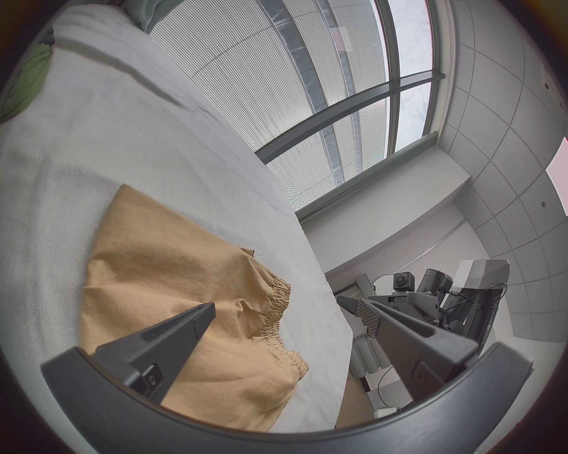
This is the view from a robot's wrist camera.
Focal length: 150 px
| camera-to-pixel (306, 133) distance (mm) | 1186 |
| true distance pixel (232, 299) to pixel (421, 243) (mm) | 2914 |
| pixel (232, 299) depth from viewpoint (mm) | 158 |
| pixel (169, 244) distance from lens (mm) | 115 |
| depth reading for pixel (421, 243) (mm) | 1953 |
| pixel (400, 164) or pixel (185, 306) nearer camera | pixel (185, 306) |
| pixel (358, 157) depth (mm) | 1694 |
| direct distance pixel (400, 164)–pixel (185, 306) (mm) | 2623 |
